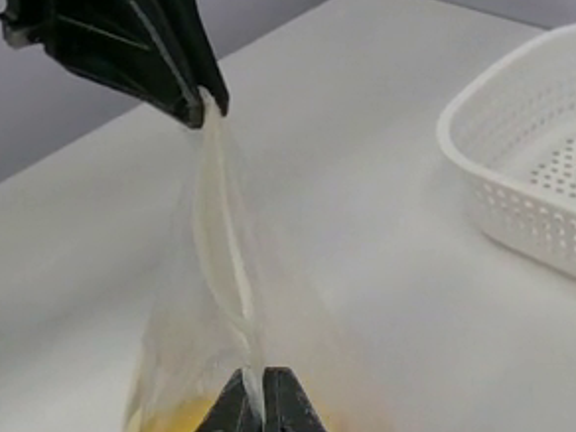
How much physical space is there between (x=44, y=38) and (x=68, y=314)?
13.06 inches

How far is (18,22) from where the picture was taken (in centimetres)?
35.6

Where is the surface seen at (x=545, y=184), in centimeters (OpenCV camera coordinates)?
(21.3, -2.5, 64.3)

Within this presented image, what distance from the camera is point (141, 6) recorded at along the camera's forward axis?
32.2 cm

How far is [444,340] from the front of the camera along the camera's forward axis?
1.756ft

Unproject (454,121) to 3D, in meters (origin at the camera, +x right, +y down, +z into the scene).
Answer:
(0.127, -0.072, 0.599)

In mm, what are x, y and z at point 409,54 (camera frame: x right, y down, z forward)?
(133, -176, 865)

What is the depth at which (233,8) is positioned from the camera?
3.336 ft

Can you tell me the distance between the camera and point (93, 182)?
78.9cm

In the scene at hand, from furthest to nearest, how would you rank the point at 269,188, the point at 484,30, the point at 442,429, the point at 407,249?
1. the point at 484,30
2. the point at 269,188
3. the point at 407,249
4. the point at 442,429

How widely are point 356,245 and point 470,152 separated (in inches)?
4.58

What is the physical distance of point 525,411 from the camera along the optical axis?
0.477 m

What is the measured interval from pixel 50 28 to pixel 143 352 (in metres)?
0.283

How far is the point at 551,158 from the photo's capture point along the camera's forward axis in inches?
26.29

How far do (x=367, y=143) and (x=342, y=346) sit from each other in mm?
264

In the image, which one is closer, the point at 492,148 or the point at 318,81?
the point at 492,148

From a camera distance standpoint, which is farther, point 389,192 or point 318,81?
point 318,81

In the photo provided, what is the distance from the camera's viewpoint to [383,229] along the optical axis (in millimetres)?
642

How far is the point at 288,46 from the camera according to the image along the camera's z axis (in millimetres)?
935

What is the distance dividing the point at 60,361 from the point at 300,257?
209mm

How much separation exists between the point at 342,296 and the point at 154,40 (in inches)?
12.19

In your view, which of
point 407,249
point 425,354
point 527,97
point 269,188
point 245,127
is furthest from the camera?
point 245,127

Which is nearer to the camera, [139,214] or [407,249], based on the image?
[407,249]
